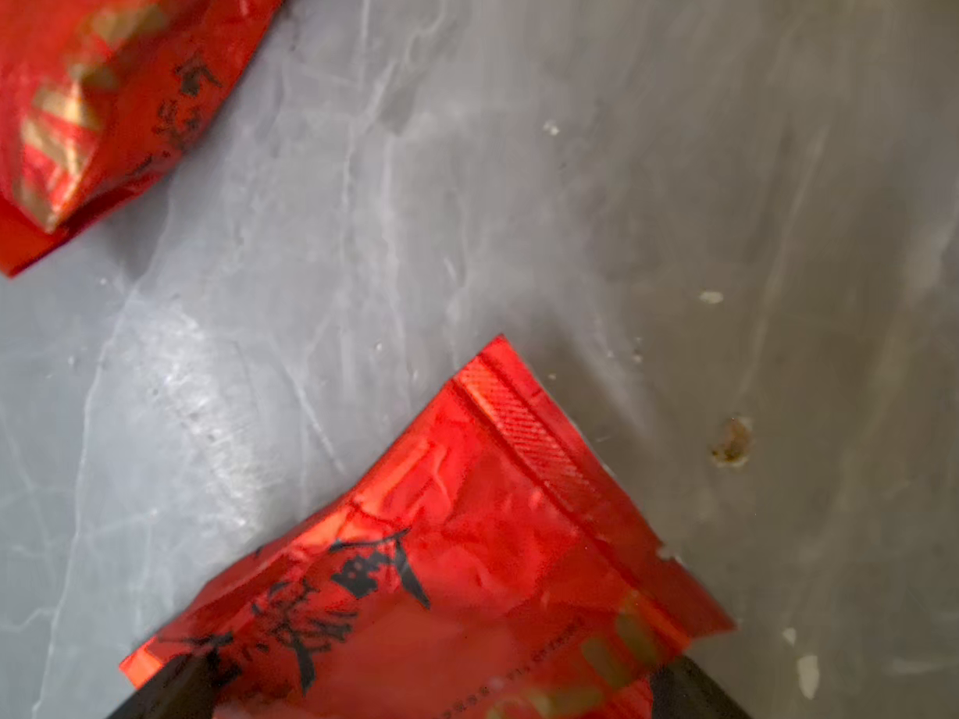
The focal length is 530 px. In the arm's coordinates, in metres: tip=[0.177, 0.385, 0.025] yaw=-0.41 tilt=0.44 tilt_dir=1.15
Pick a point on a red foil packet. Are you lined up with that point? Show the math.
Red foil packet: pixel (471, 600)
Going straight down, the gripper lands at: (425, 683)
Error right in the picture ≈ 0.008 m
Error up in the picture ≈ 0.017 m
Picture right, in the arm's axes = (cos(yaw), sin(yaw)) = (cos(-0.41), sin(-0.41)) = (0.917, -0.399)
Picture up, in the arm's axes = (-sin(yaw), cos(yaw)) = (0.399, 0.917)
Move = error right × picture right + error up × picture up = 0.008 × (0.917, -0.399) + 0.017 × (0.399, 0.917) = (0.014, 0.012) m
Target = tip + move = (0.177, 0.385) + (0.014, 0.012) = (0.191, 0.397) m
Length of the move = √(0.014² + 0.012²) = 0.018 m
Lined up (within 0.02 m)? 0.018 < 0.02, so yes
